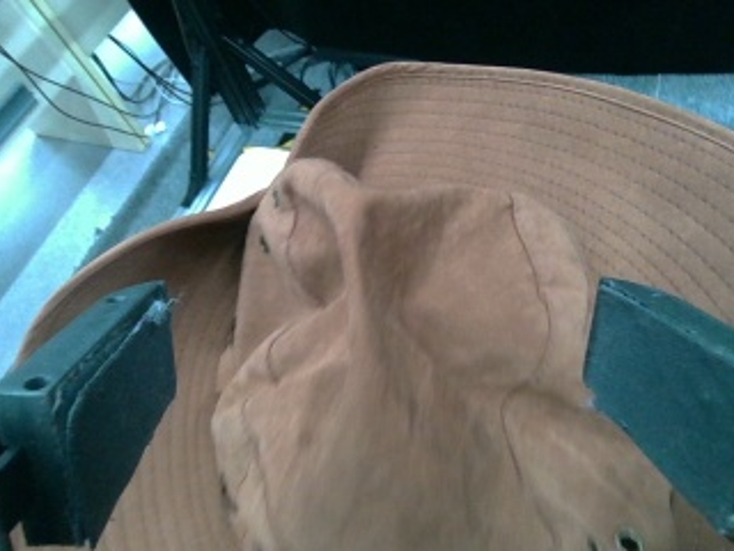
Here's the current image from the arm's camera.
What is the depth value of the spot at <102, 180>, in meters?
1.568
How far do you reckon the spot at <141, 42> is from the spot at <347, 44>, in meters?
0.998
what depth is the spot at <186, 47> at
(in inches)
46.0
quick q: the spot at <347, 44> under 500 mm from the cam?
No.
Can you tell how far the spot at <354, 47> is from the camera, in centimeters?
101.2
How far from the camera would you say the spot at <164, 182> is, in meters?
1.504
